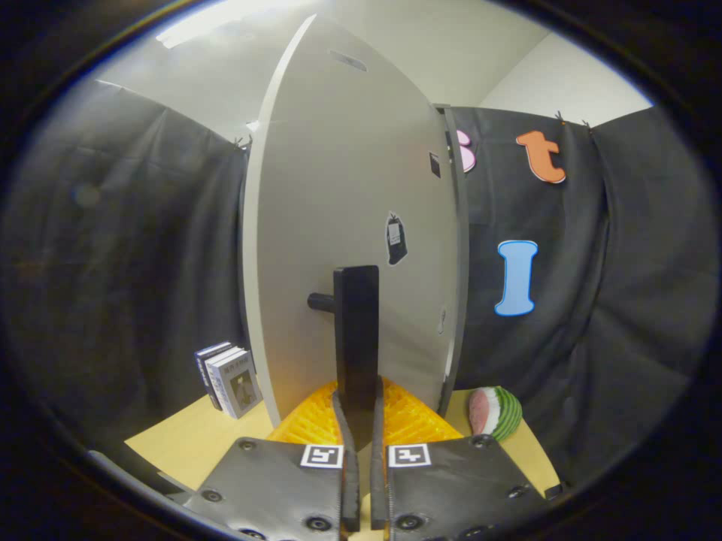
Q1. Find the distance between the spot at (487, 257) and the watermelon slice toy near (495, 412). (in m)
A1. Around 0.537 meters, point to point.

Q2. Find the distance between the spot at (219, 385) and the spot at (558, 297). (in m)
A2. Around 1.125 meters, point to point.

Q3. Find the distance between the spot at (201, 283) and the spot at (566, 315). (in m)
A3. Around 1.396 meters, point to point.

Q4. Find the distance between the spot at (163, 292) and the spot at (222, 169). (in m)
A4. Around 0.651 meters, point to point.

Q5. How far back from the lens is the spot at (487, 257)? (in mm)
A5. Roughly 718 millimeters.

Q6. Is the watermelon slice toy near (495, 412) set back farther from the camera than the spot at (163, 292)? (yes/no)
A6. no

